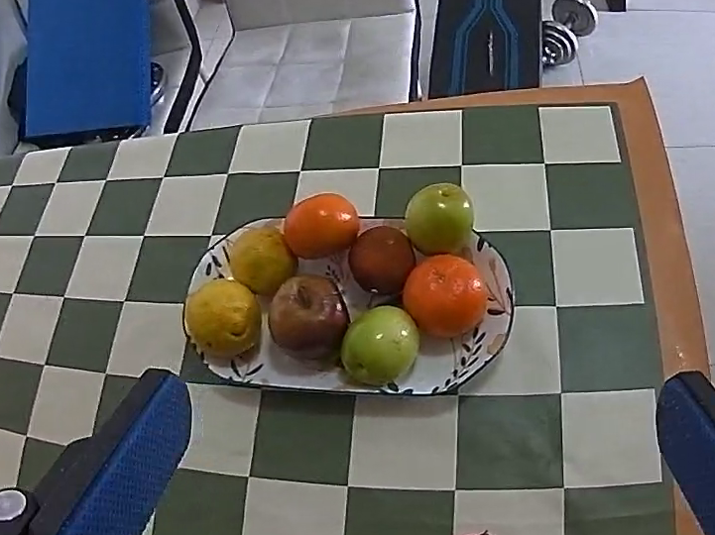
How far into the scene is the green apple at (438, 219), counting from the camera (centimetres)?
Maybe 45.9 centimetres.
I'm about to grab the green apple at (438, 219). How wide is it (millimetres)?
roughly 51 millimetres
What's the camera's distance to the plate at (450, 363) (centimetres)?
Around 45.1 centimetres.
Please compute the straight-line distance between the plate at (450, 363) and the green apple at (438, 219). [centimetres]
Somewhere around 10.9 centimetres.
